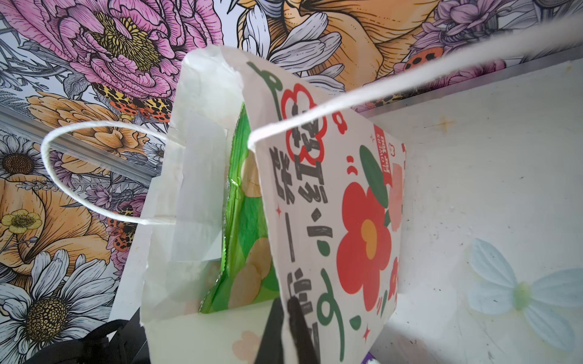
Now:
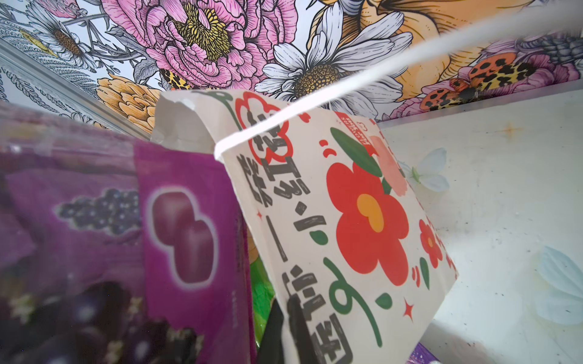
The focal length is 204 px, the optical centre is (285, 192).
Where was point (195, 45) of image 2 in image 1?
[121, 56]
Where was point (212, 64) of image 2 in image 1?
[146, 74]
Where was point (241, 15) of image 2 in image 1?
[161, 23]
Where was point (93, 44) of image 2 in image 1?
[8, 60]
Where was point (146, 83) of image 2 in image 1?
[81, 98]
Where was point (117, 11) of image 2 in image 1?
[24, 24]
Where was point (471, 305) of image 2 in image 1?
[413, 303]
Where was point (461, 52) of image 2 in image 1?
[391, 49]
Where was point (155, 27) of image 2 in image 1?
[72, 40]
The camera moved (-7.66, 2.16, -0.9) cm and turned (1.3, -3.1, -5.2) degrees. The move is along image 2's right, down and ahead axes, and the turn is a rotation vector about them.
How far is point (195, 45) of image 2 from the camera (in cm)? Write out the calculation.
Match in image 1: (121, 56)
Lens distortion: small, but non-square pixels can throw off triangulation
Depth ~ 39.3 cm
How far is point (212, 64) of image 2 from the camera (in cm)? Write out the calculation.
Match in image 1: (146, 74)
Lens distortion: small, but non-square pixels can throw off triangulation
Depth ~ 42.2 cm
